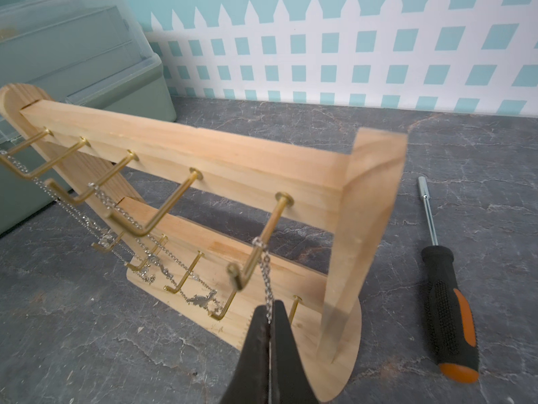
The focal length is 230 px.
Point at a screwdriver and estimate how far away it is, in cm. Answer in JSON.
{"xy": [451, 326], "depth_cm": 17.0}
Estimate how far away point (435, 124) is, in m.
0.365
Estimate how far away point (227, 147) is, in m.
0.085
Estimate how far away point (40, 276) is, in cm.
28.6
